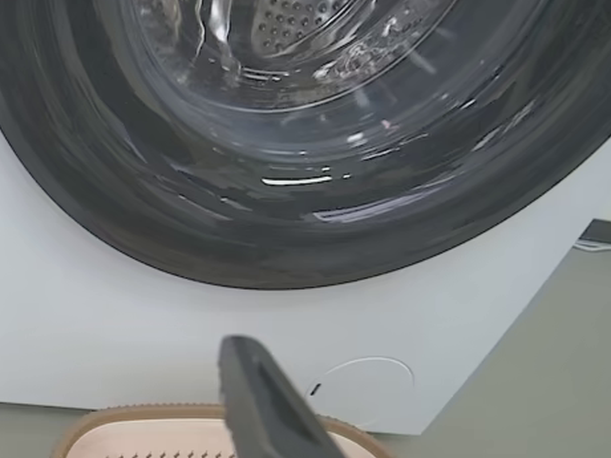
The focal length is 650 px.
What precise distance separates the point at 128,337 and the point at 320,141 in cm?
22.9

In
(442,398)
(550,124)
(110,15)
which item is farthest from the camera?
(442,398)

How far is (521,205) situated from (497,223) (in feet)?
0.07

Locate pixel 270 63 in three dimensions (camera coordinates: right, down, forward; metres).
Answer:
(-0.027, -0.124, 0.501)

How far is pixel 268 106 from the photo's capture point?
50.5 centimetres

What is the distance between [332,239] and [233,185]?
92mm

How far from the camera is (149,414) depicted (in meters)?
0.47

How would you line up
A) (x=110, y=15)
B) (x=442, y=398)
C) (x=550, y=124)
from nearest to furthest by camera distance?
(x=110, y=15) → (x=550, y=124) → (x=442, y=398)

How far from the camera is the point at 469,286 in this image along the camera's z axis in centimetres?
62.2

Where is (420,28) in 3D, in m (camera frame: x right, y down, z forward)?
(0.079, -0.148, 0.528)

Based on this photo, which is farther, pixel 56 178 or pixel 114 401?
pixel 114 401

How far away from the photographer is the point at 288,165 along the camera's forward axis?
0.51 metres

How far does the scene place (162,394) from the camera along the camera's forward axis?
0.60 m

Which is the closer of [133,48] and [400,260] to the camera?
[133,48]

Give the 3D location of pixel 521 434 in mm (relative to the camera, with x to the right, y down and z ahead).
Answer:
(238, 237, 829)

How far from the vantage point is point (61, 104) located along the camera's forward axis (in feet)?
1.35

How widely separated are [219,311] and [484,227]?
0.710ft

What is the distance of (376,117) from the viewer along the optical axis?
53.3 centimetres

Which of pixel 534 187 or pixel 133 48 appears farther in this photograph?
pixel 534 187

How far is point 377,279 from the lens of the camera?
1.921 ft

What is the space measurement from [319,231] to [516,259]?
0.19 meters

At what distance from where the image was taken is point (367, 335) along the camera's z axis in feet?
2.04

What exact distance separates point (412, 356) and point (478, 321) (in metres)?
0.07
